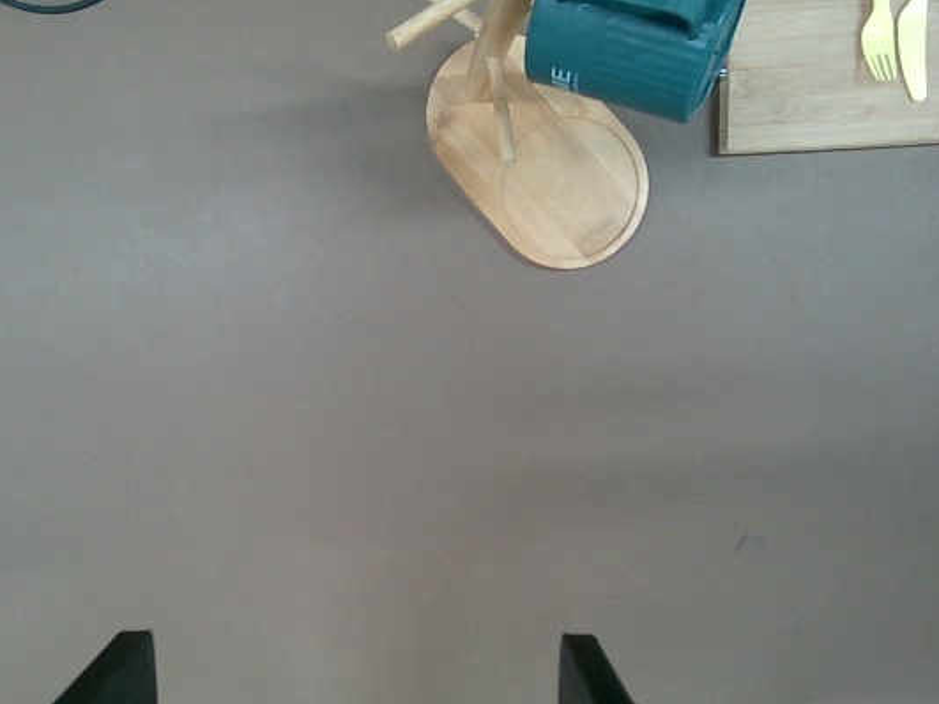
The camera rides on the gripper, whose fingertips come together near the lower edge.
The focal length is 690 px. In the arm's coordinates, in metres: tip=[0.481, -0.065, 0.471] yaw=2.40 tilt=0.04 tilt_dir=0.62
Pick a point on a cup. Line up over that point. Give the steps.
Cup: pixel (633, 45)
Going straight down, the gripper lands at: (393, 418)
Offset right in the picture ≈ 0.134 m
Offset up in the picture ≈ 0.226 m
Picture right, in the arm's axes = (cos(yaw), sin(yaw)) = (cos(2.40), sin(2.40)) = (-0.737, 0.675)
Picture up, in the arm's axes = (-sin(yaw), cos(yaw)) = (-0.675, -0.737)
Move = offset right × picture right + offset up × picture up = 0.134 × (-0.737, 0.675) + 0.226 × (-0.675, -0.737) = (-0.251, -0.076) m
New position = tip + move = (0.481, -0.065) + (-0.251, -0.076) = (0.230, -0.141) m
Distance to move = √((-0.251)² + (-0.076)²) = 0.262 m
Lined up before moving (within 0.02 m)? 0.262 ≥ 0.02, so no
